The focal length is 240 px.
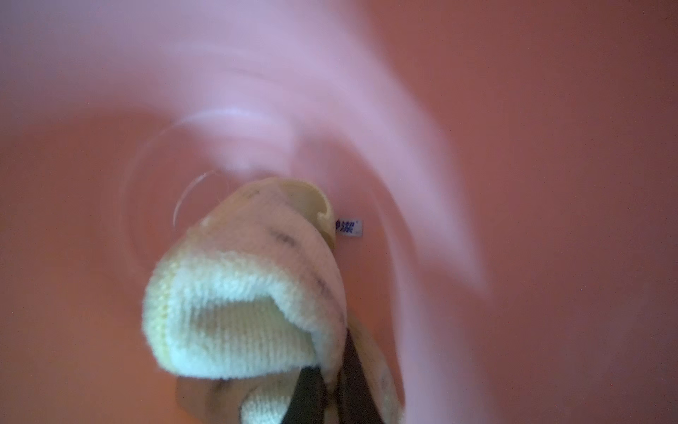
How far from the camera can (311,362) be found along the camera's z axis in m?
0.086

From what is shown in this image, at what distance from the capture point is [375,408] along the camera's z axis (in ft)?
0.198

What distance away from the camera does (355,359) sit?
3.02 inches

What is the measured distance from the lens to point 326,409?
0.235 feet

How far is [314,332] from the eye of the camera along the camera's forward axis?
86 millimetres

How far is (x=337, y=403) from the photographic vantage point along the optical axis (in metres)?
0.072

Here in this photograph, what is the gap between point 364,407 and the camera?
6.0 centimetres
